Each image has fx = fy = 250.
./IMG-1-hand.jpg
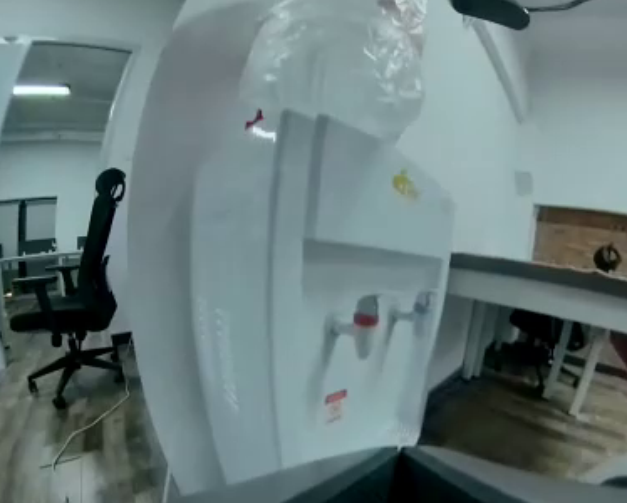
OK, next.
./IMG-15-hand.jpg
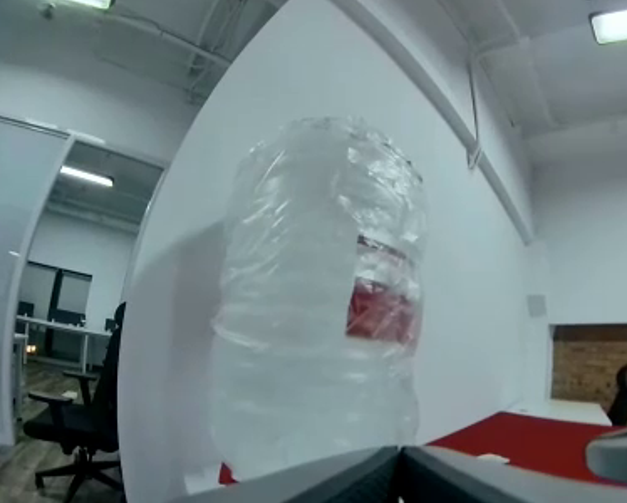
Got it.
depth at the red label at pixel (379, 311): 22.4 centimetres
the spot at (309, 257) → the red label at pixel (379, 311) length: 8.1 centimetres
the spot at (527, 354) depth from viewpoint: 141.9 centimetres
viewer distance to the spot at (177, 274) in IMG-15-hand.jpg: 39.0 centimetres
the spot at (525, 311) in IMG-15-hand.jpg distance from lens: 147.1 centimetres
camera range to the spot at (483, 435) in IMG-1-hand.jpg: 82.5 centimetres
